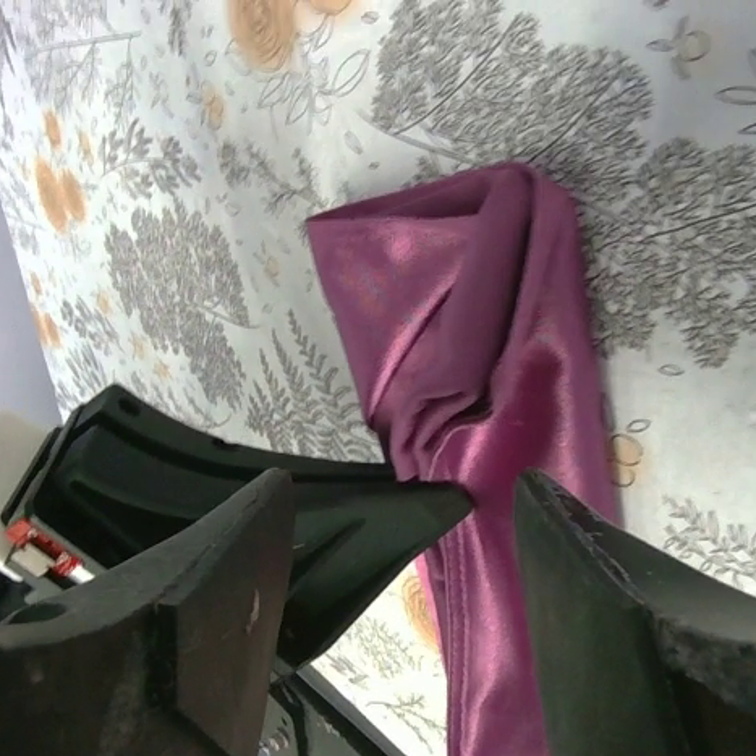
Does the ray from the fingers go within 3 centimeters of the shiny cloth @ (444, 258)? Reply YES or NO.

YES

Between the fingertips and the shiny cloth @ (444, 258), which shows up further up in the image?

the shiny cloth @ (444, 258)

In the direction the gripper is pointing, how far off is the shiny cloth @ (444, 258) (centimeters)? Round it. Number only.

7

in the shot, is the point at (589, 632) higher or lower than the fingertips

lower

